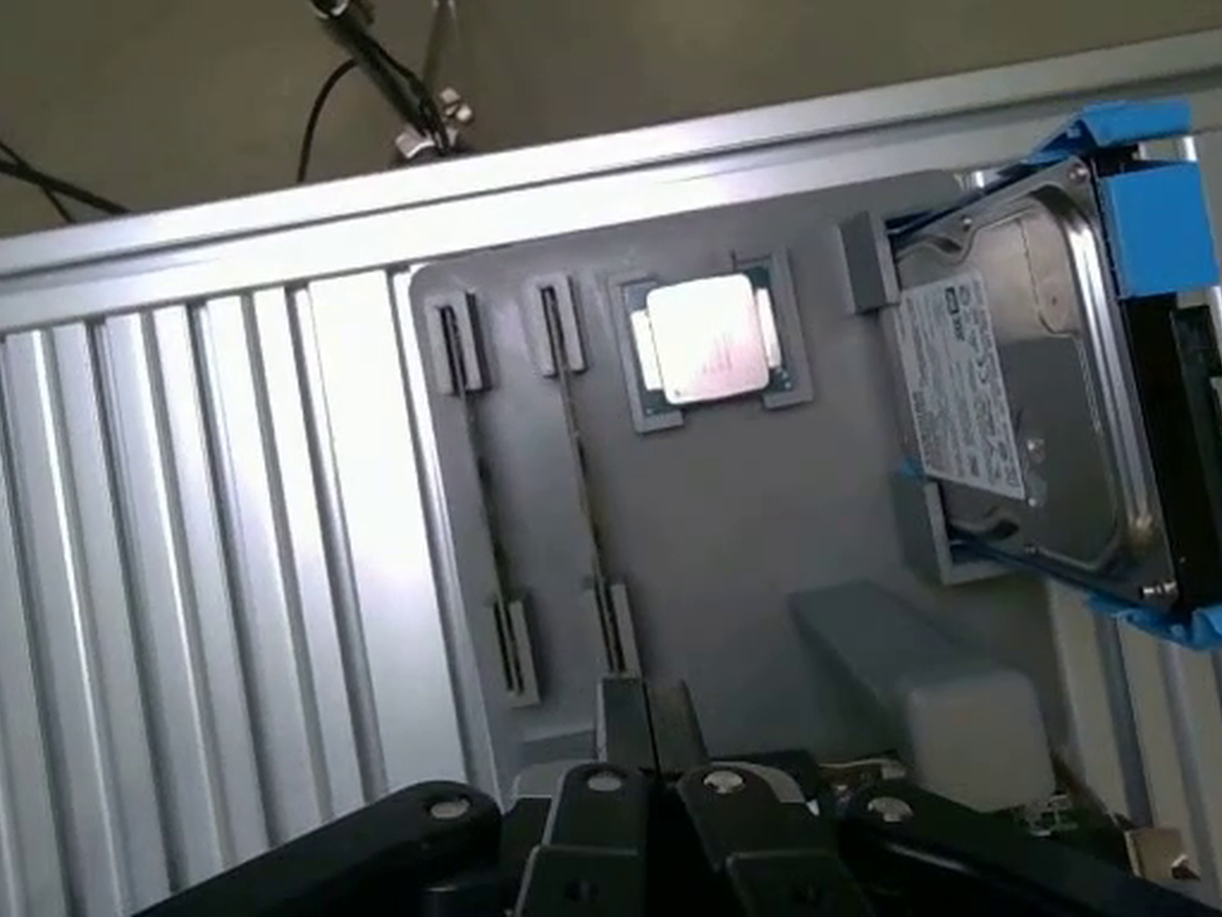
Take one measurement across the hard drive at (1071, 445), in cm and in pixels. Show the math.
Real size ≈ 10.0 cm
Opposite edges: (1014, 178), (1104, 593)
Apparent size = √((1104 - 1014)² + (593 - 178)²) = 425 px
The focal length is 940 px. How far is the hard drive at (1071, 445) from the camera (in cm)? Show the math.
Depth = focal length · real size / apparent size = 940 · 10.0 / 425 = 22.1 cm
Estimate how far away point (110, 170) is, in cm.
117.8
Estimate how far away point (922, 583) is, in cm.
33.4
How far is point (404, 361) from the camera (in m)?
0.35
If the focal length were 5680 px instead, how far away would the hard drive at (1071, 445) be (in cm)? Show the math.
Depth = focal length · real size / apparent size = 5680 · 10.0 / 425 = 133.6 cm
